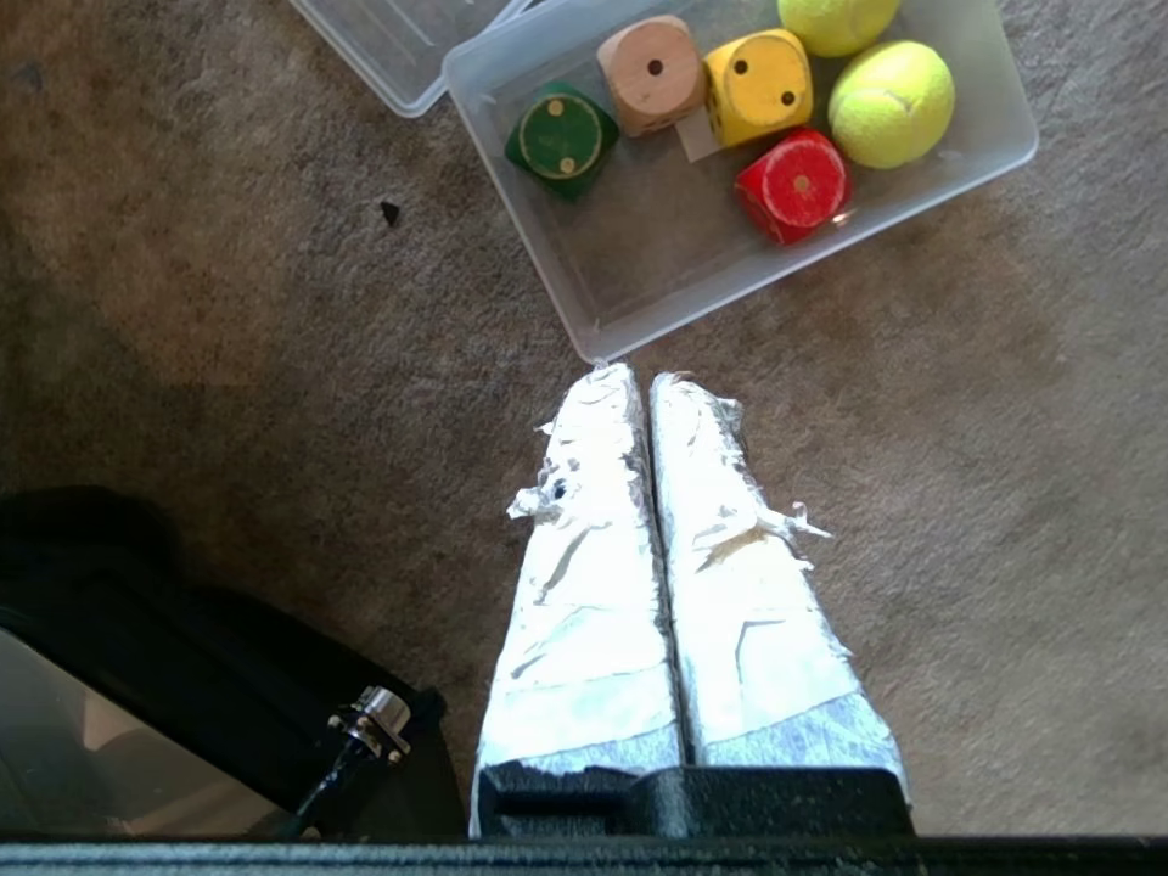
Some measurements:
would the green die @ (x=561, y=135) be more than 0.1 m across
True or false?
false

